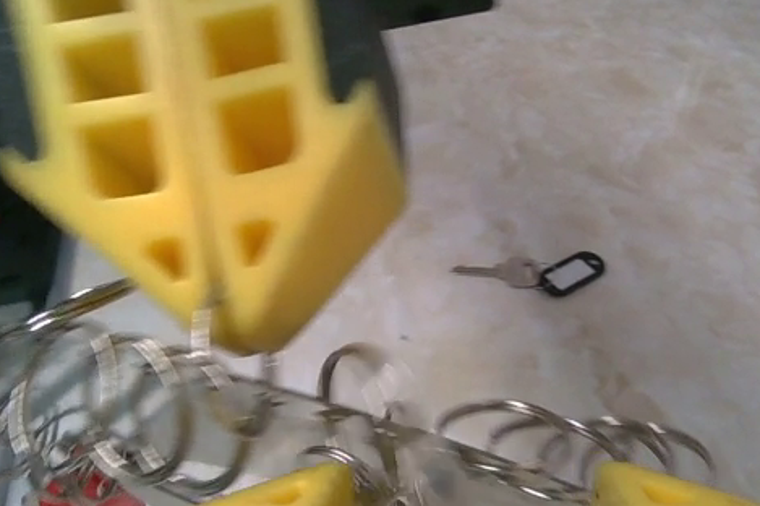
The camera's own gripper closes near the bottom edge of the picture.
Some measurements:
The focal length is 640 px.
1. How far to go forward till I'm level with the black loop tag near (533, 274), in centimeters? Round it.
28 cm from the fingertips.
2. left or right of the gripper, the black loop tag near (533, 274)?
From what I can see, right.
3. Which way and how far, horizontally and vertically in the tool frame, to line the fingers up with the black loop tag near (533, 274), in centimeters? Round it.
It's 4 cm right and 11 cm down.
